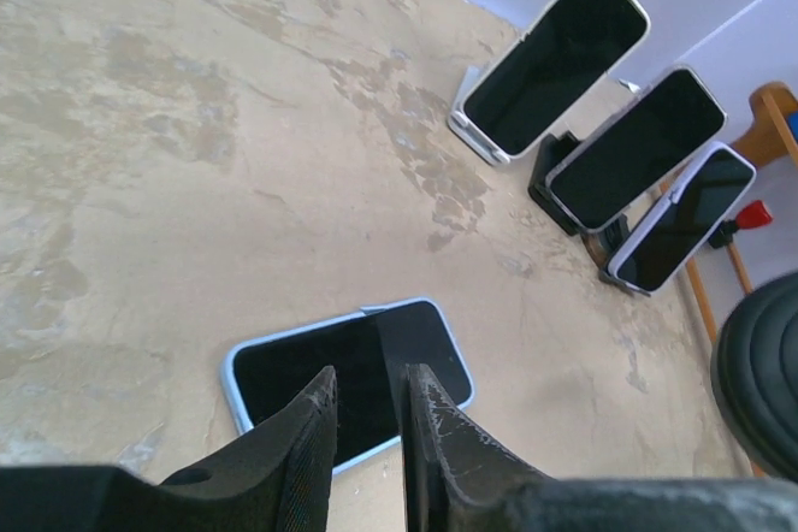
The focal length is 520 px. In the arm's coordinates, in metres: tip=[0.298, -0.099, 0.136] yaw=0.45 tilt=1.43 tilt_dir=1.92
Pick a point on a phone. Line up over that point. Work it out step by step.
Phone: pixel (673, 118)
Spot straight below the gripper: (227, 464)
Error right in the picture ≈ 0.283 m
Error up in the picture ≈ 0.302 m
Picture right, in the arm's axes = (cos(yaw), sin(yaw)) = (cos(0.45), sin(0.45)) = (0.900, 0.435)
Picture up, in the arm's axes = (-sin(yaw), cos(yaw)) = (-0.435, 0.900)
Move = error right × picture right + error up × picture up = 0.283 × (0.900, 0.435) + 0.302 × (-0.435, 0.900) = (0.123, 0.395) m
Target = tip + move = (0.298, -0.099) + (0.123, 0.395) = (0.421, 0.296) m
Length of the move = √(0.123² + 0.395²) = 0.414 m
Lined up before the move (within 0.02 m)? 0.414 ≥ 0.02, so no
